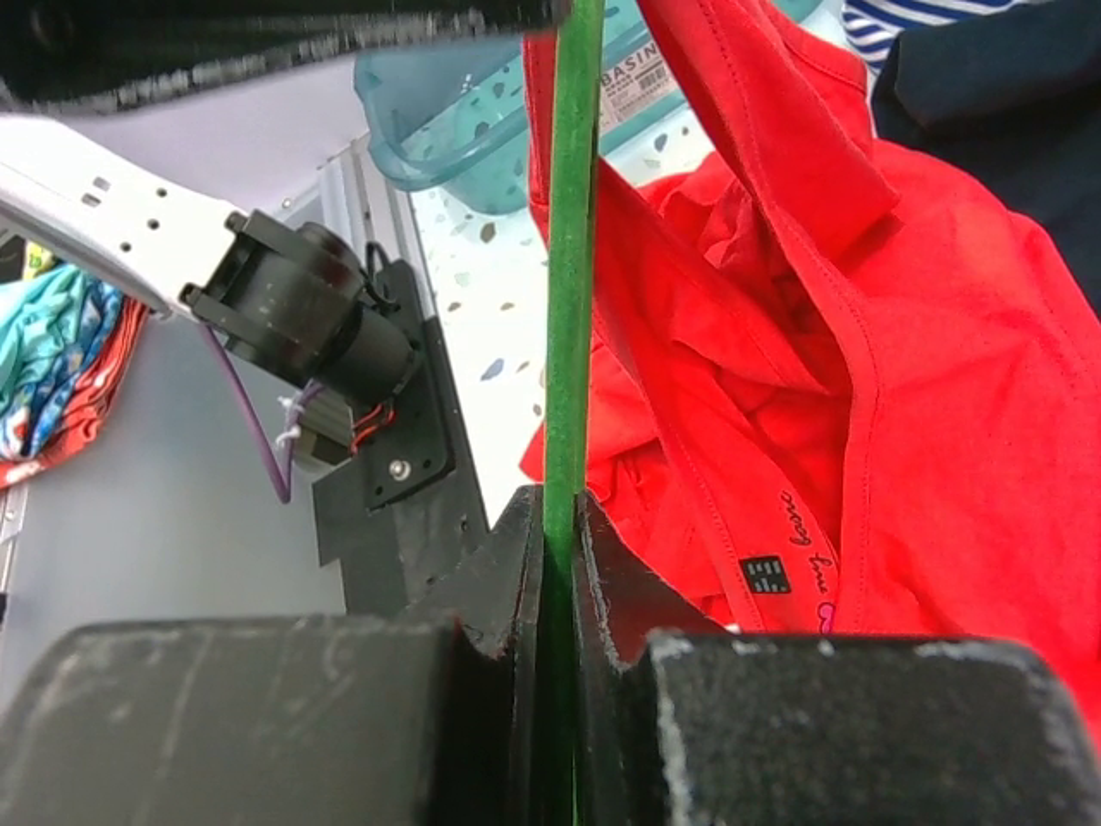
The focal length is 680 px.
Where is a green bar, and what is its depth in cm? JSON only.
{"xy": [582, 33], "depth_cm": 9.8}
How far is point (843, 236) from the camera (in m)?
0.263
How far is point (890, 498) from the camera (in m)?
0.262
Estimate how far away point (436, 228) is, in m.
0.548
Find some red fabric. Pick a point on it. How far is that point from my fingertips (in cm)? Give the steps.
Where the fingertips would meet: pixel (557, 505), depth: about 14.9 cm
Red fabric: pixel (97, 386), depth: about 65.3 cm
Ahead = object depth - fingertip depth = 65.3 - 14.9 = 50.4 cm
Right of the fingertips: about -45.4 cm
Down from the fingertips: about -5.4 cm
Distance = sqrt(ahead^2 + right^2 + down^2) = sqrt(50.4^2 + (-45.4)^2 + (-5.4)^2) = 68.0 cm
